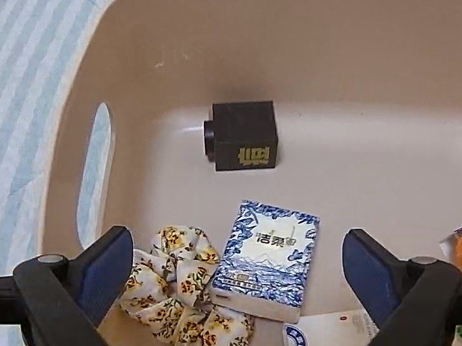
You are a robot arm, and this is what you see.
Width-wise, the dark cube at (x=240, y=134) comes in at 4.5 cm.
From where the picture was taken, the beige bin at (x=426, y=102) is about 32.0 cm away.
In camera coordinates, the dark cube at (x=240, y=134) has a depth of 28.9 cm.
